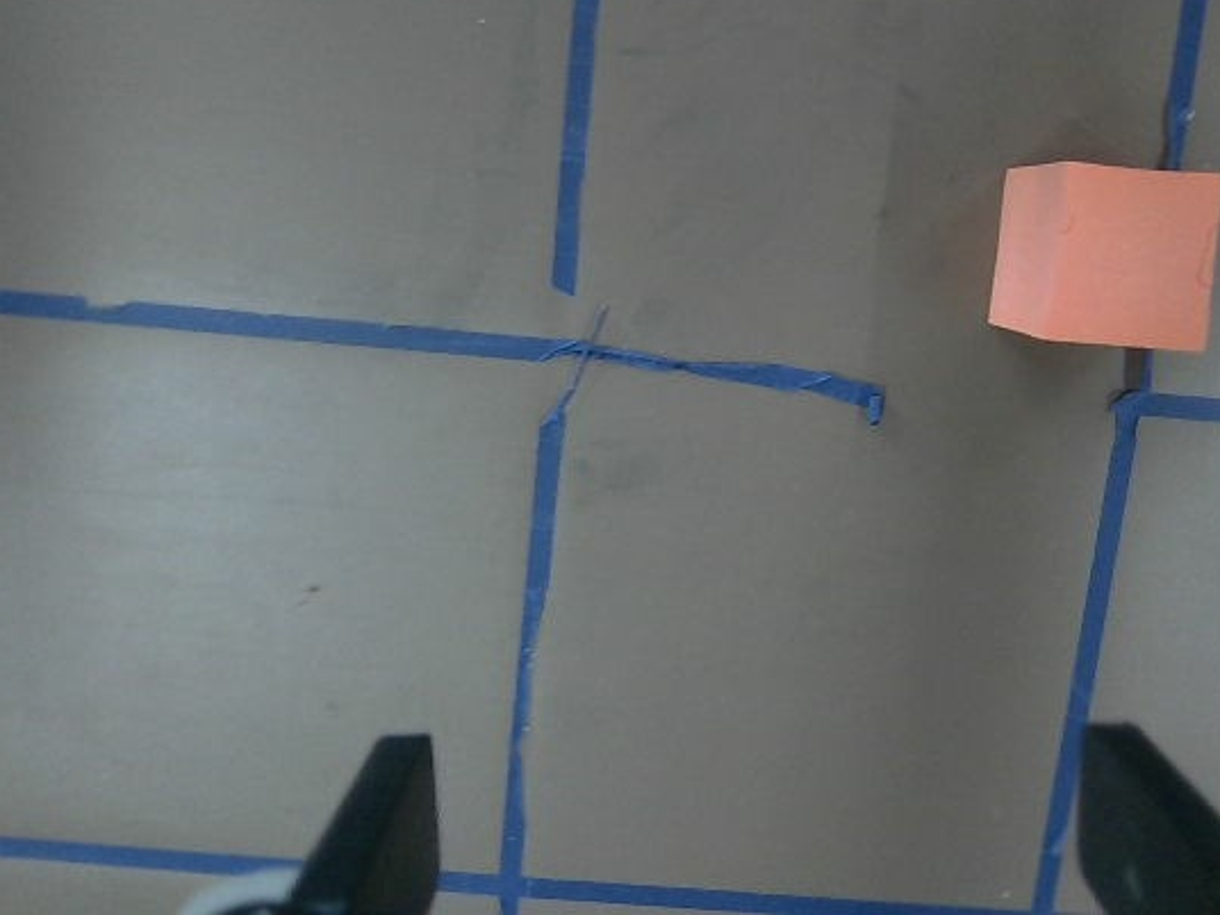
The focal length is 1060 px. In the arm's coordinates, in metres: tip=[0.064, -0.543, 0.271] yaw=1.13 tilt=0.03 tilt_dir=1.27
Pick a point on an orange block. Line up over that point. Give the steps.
Orange block: at (1109, 249)
Spot straight below the gripper: (685, 446)
Gap right in the image: about 0.149 m
Gap up in the image: about 0.076 m
Image right, in the arm's axes = (cos(yaw), sin(yaw)) = (cos(1.13), sin(1.13)) = (0.427, 0.904)
Image up, in the arm's axes = (-sin(yaw), cos(yaw)) = (-0.904, 0.427)
Move = gap right * image right + gap up * image up = 0.149 * (0.427, 0.904) + 0.076 * (-0.904, 0.427) = (-0.005, 0.167) m
Goal = tip + move = (0.064, -0.543) + (-0.005, 0.167) = (0.059, -0.376) m
Distance to move = sqrt((-0.005)^2 + 0.167^2) = 0.167 m
Lined up before the move (within 0.02 m)? 0.167 >= 0.02, so no
